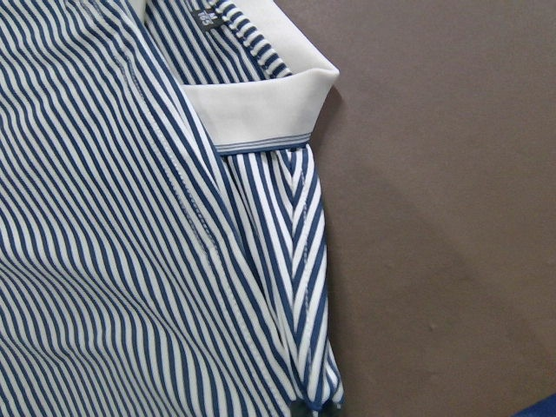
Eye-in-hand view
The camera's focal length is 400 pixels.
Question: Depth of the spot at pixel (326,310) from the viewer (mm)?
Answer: 189 mm

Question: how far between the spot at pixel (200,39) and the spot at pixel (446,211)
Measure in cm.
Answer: 16.8 cm

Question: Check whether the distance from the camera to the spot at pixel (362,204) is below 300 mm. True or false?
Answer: true

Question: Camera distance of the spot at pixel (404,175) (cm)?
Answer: 21.7 cm

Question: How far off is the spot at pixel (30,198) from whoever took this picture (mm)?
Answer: 252 mm

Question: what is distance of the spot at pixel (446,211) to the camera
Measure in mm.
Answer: 212 mm

